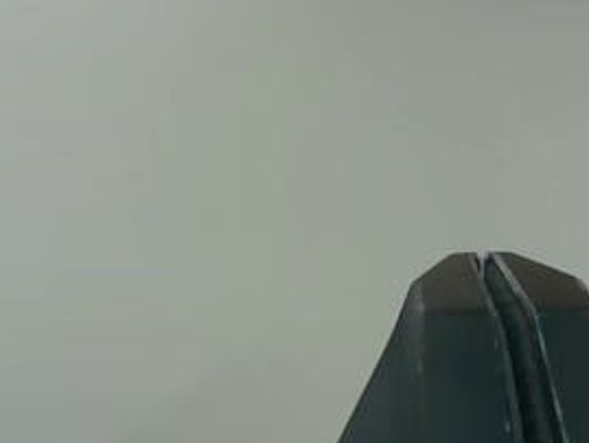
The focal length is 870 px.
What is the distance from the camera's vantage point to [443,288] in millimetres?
79

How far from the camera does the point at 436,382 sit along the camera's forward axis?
6.7 centimetres

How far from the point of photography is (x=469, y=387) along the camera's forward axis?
6.8 cm

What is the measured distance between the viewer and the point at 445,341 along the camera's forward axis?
7.1cm

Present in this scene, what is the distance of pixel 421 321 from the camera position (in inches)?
2.89

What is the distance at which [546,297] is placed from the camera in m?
0.075
